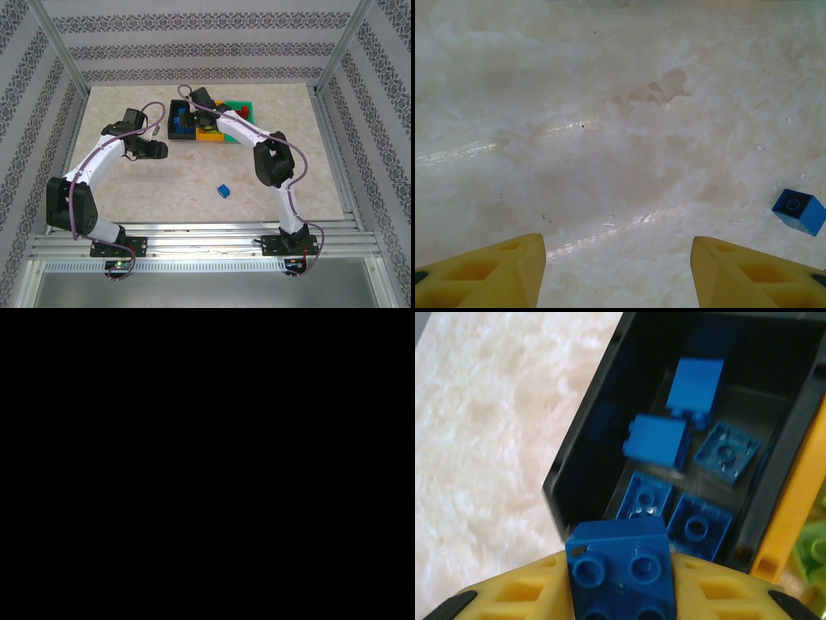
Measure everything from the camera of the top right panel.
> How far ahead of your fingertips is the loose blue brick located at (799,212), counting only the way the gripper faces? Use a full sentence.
Ignoring sideways offset, the loose blue brick located at (799,212) is ahead of the fingertips along the gripper's pointing direction by 14.5 centimeters.
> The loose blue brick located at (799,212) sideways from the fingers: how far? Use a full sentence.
The side-to-side move that centers the gripper on the loose blue brick located at (799,212) is 19.3 centimeters right.
